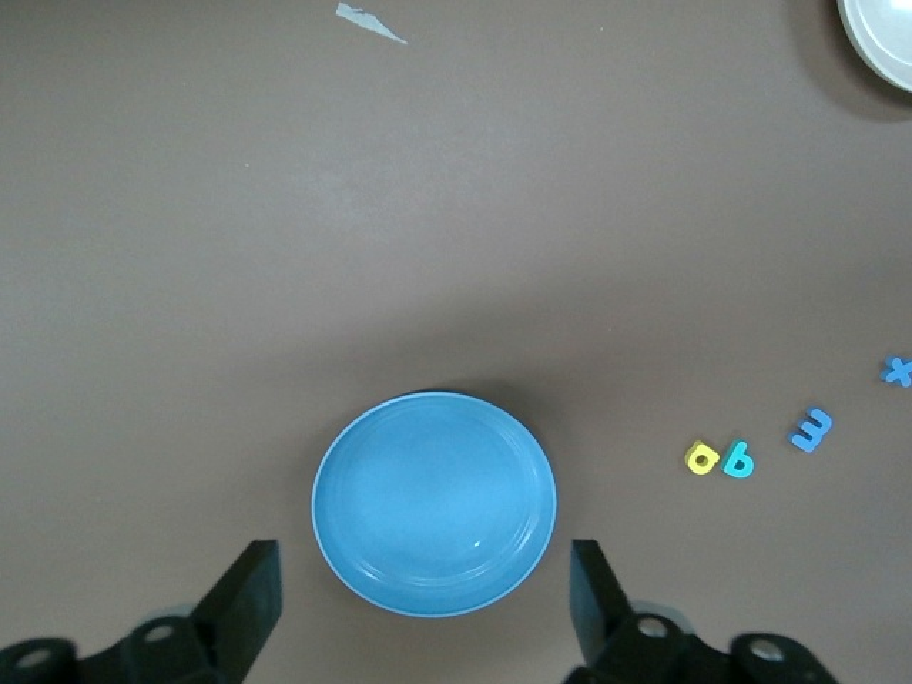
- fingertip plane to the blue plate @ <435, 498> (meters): 0.294
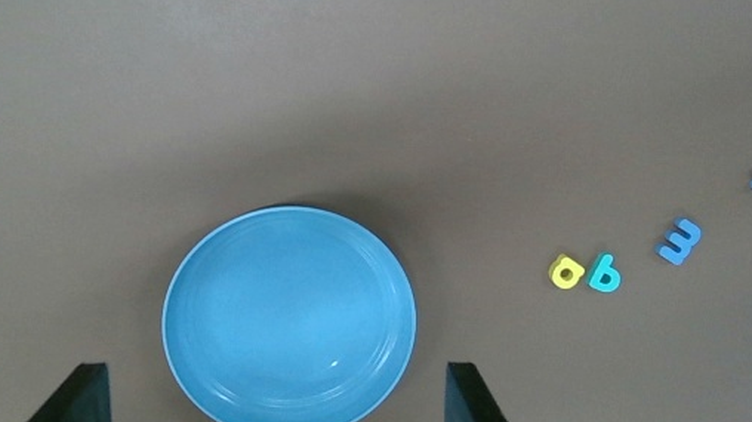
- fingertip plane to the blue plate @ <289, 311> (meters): 0.294
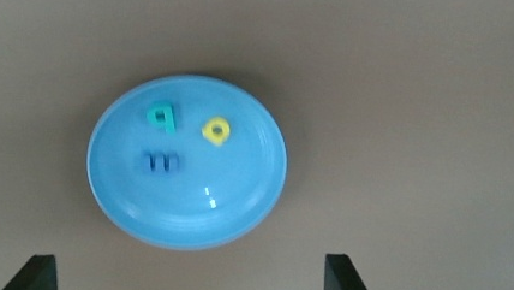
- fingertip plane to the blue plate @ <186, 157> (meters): 0.316
